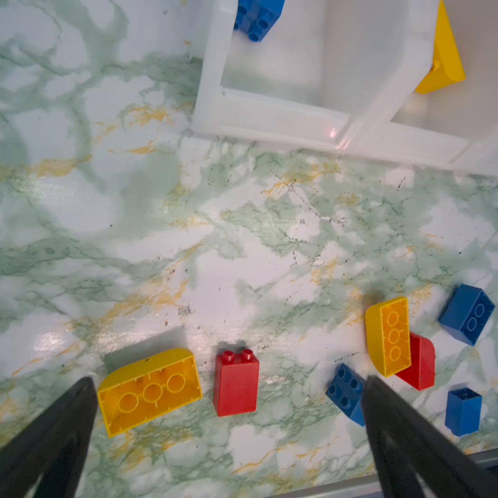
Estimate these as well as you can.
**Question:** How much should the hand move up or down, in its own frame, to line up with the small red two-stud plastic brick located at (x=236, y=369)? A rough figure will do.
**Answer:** 4 inches down

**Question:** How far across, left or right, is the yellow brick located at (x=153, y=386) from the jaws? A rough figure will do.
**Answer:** 2 inches left

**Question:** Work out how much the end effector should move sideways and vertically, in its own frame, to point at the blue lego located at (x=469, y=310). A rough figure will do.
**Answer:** 10 inches right / 4 inches down

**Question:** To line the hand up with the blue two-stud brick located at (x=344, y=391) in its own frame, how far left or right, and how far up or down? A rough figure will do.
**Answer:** 4 inches right / 6 inches down

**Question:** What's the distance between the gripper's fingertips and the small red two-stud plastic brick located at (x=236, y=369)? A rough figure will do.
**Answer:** 5 inches

